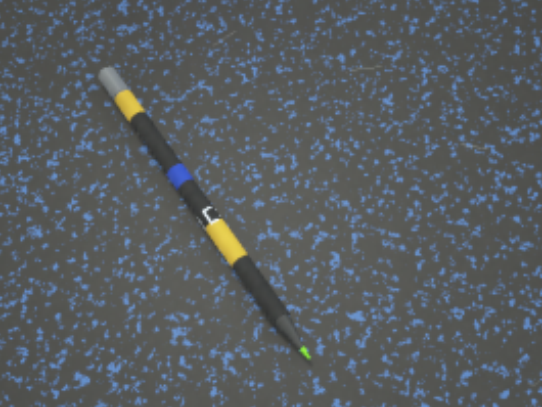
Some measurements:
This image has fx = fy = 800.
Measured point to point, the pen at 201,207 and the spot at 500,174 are 4.3 inches apart.
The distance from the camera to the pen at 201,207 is 11.3 inches.
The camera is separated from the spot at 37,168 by 12.2 inches.
